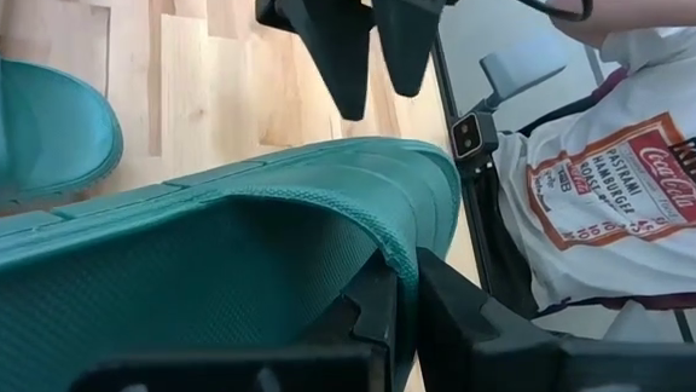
**Question:** Depth of the spot at x=51, y=298 from the viewer? Use a full sentence.
**Answer:** Looking through the camera, the spot at x=51, y=298 is about 0.098 meters away.

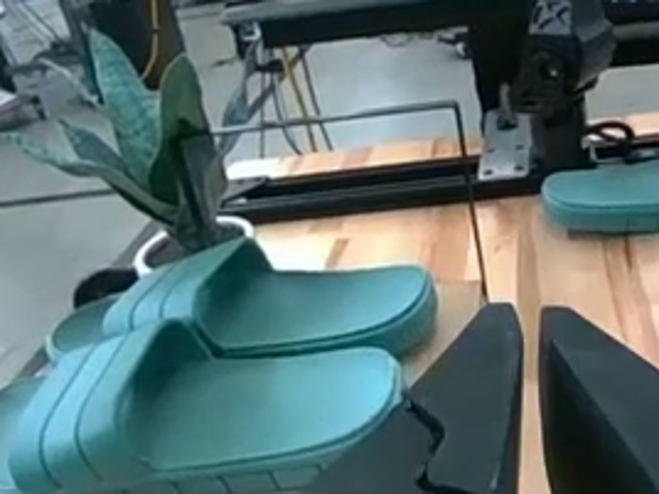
**Question:** Depth of the spot at x=23, y=453 from the viewer? Use a full sentence.
**Answer:** Looking through the camera, the spot at x=23, y=453 is about 0.490 meters away.

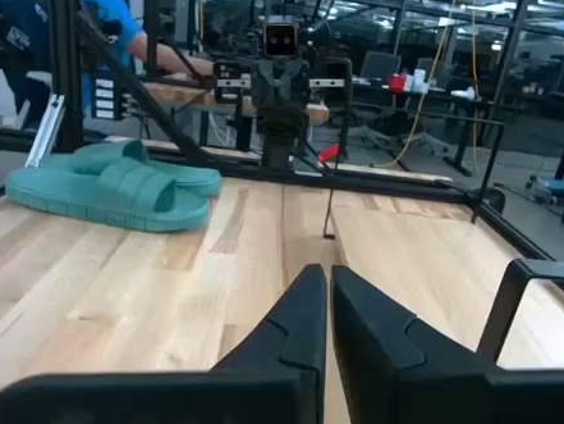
**Question:** Depth of the spot at x=308, y=226 from the viewer? Use a full sentence.
**Answer:** Looking through the camera, the spot at x=308, y=226 is about 0.591 meters away.

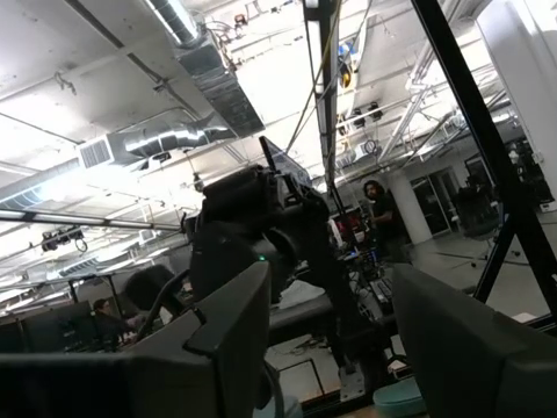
**Question:** Depth of the spot at x=99, y=130 from the viewer? Use a full sentence.
**Answer:** Looking through the camera, the spot at x=99, y=130 is about 3.828 meters away.

